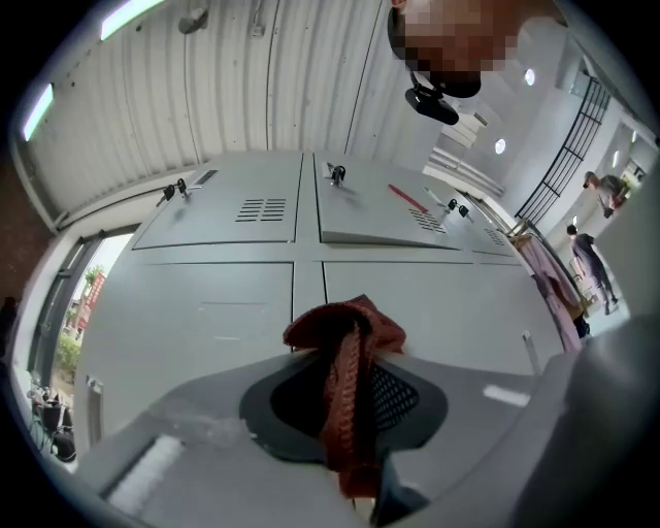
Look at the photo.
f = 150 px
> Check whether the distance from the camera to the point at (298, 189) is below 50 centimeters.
yes
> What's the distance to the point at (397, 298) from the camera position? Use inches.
around 6.2 inches
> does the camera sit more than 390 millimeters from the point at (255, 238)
no
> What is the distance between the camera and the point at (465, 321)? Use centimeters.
around 15.0 centimeters
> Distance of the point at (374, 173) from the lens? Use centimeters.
around 37.2 centimeters
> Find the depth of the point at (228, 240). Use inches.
around 6.6 inches
